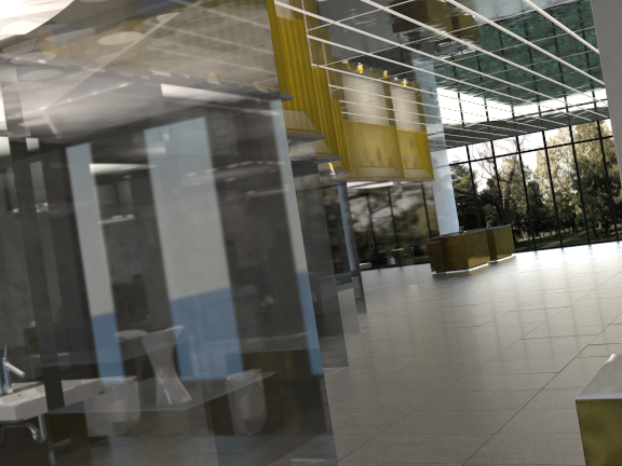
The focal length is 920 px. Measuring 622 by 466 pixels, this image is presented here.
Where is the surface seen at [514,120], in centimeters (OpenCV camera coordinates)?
(812, -470, 4193)

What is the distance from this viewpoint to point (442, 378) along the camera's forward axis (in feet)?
45.6

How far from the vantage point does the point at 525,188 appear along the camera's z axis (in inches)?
1995

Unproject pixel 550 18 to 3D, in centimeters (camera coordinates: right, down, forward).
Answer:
(463, -433, 2050)

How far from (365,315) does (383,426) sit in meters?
14.6

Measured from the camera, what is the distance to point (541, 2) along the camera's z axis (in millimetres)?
18553

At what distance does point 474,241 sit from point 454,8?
2552cm

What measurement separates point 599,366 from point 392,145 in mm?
22297

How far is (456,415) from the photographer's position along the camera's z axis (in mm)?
11157

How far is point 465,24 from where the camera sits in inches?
757

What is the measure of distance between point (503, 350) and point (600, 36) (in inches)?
248

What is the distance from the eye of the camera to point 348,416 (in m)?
11.7

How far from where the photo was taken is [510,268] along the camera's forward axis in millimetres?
38601

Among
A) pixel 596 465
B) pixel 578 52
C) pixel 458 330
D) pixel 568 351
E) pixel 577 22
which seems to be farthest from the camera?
pixel 578 52

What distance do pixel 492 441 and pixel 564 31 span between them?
14501 mm

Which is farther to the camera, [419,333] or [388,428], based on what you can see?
[419,333]

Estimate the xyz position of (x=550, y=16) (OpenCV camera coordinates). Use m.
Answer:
(4.61, -4.35, 20.41)

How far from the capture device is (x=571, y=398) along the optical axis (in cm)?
1153

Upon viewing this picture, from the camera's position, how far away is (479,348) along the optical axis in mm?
16519

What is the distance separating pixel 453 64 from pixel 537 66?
12.6 ft

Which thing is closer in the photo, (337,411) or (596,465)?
(596,465)

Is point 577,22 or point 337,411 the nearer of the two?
point 337,411

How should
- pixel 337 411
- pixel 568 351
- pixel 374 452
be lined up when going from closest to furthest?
pixel 374 452 → pixel 337 411 → pixel 568 351
